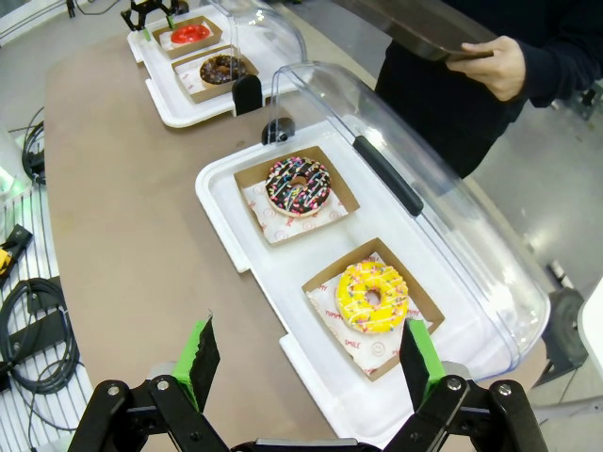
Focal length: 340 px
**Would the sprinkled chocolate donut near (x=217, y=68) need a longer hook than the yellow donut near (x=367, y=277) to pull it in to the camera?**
yes

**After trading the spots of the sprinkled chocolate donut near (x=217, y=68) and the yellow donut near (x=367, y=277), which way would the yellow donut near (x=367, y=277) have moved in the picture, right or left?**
left

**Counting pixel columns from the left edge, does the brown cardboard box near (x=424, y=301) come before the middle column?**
no

